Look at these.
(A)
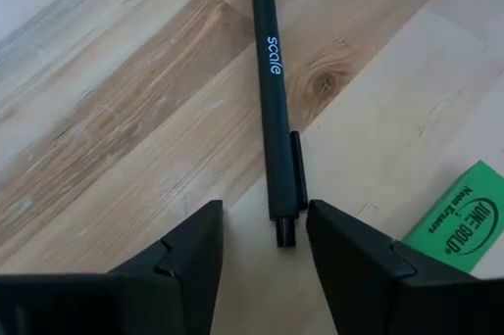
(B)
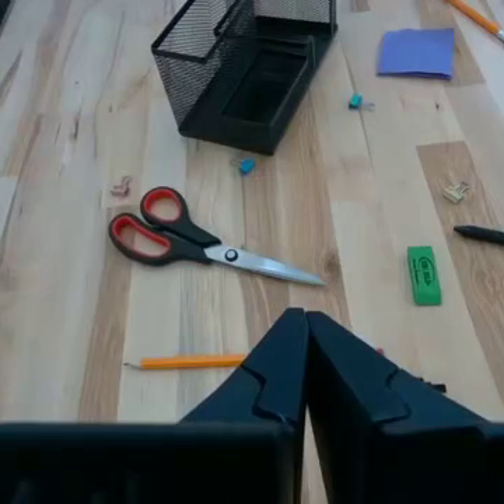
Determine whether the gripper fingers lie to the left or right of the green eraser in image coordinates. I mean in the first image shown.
left
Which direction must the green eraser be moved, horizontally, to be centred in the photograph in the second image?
left
